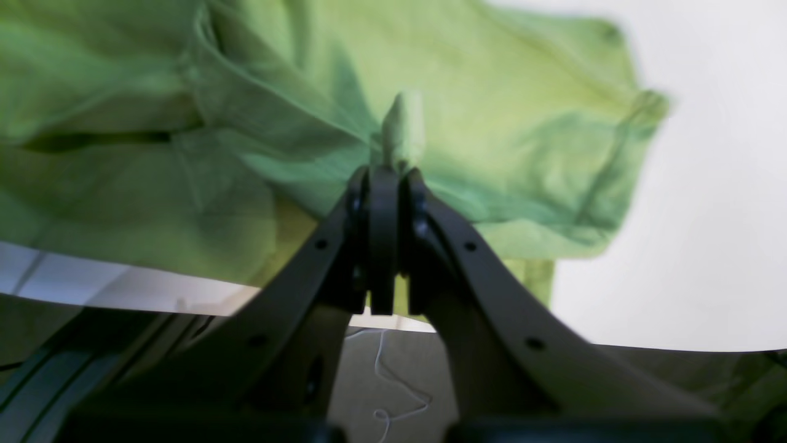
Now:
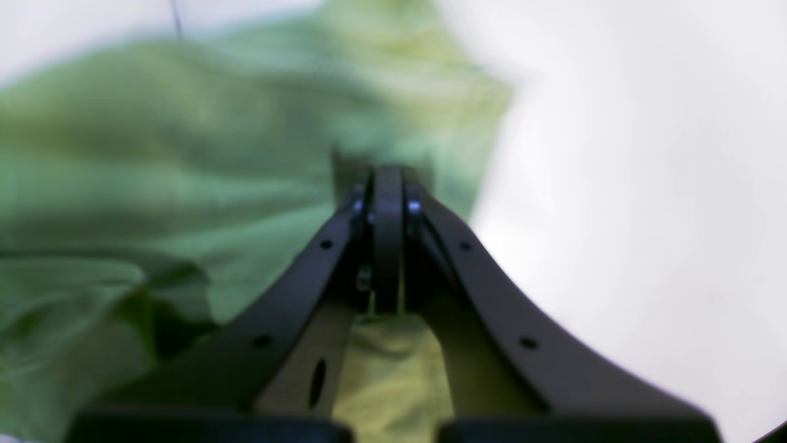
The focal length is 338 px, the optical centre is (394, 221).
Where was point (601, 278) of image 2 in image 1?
[700, 123]
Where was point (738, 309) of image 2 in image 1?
[771, 193]
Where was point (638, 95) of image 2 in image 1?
out of view
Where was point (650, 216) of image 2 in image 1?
[749, 81]
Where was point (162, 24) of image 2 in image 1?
out of view
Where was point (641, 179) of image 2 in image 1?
[754, 45]
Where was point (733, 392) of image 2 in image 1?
[743, 271]
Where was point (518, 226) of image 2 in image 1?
[667, 49]
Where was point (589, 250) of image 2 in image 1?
[702, 94]
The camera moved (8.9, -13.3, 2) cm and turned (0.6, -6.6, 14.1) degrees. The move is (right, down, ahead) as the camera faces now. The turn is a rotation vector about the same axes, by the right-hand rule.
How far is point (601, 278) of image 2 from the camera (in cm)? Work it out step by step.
Match in image 1: (700, 123)
Lens distortion: small
Corrected for the turn = (700, 123) rotated by (-0.6, 6.6, -14.1) degrees = (739, 31)
Disparity in y = 31 − 278 = -247 px
Pixels from centre = 31 − 221 = -190 px
Depth = (focal length × move down − pixels from centre × move ahead) / disparity = (338 × (-13.3) − (-190) × 2) / (-247) = (-4495.4 − (-380)) / (-247) = -4115.4 / (-247) = 16.7 cm
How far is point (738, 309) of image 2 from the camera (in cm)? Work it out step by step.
Match in image 1: (771, 193)
Lens distortion: too large to triangulate
Depth ≈ 18.0 cm
